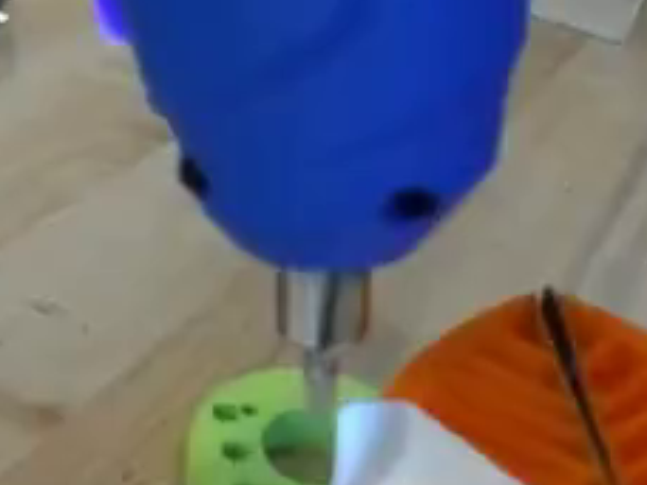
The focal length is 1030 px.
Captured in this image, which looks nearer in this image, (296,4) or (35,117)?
(296,4)

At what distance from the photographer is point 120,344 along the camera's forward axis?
1.361ft

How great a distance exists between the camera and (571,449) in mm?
122

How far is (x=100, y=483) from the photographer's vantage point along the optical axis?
354 millimetres

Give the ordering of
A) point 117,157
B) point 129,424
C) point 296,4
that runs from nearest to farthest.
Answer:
point 296,4, point 129,424, point 117,157

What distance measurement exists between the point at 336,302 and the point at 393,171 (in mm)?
23

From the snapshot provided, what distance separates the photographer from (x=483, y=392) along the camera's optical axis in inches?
5.18

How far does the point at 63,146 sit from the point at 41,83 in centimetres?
7.1

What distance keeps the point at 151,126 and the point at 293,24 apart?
49.0cm

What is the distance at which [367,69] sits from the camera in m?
0.093

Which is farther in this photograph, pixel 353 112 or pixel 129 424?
pixel 129 424

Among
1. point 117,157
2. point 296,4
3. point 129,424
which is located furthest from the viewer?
point 117,157

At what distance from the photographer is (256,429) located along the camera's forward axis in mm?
365

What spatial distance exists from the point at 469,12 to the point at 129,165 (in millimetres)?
451

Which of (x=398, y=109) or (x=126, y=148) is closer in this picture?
(x=398, y=109)

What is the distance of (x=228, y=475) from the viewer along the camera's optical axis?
0.347m

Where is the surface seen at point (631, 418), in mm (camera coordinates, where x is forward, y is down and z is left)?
(127, 22, -38)

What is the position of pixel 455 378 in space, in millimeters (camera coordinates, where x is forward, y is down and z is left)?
(135, 18, -17)

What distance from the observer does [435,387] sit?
13.3 cm

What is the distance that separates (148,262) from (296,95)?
379 mm

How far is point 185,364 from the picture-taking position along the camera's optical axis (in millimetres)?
412

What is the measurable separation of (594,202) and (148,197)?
0.818 ft

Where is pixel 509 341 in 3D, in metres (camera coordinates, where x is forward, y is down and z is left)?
(0.142, 0.014, -0.025)
